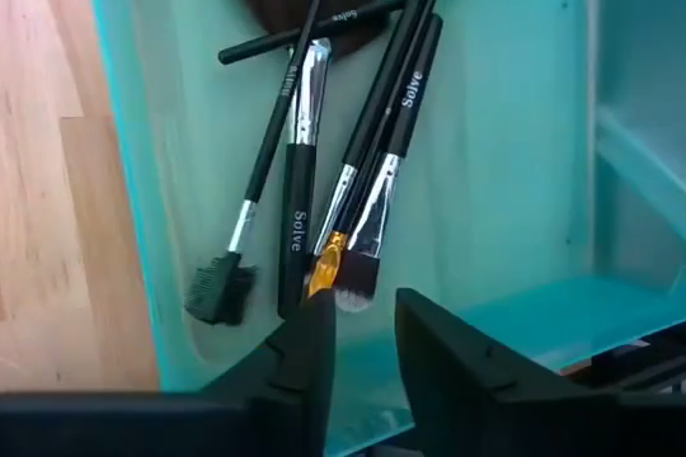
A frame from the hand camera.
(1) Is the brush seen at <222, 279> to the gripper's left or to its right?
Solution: Left
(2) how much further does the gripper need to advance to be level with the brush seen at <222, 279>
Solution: 1.9 in
